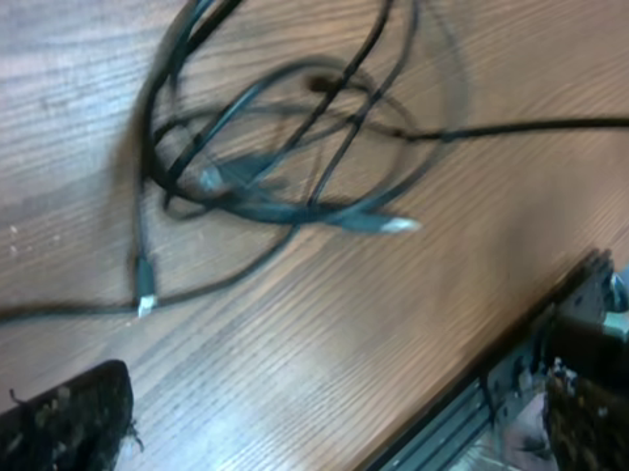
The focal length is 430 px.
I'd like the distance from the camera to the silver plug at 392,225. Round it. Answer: Approximately 14 inches.
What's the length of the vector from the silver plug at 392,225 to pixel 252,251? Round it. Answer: Approximately 5 inches.
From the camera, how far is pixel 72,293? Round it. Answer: Approximately 10 inches.
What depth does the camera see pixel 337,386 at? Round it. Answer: Approximately 13 inches.
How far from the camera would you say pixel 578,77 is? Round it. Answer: Approximately 18 inches.
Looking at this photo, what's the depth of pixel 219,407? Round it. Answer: Approximately 12 inches.
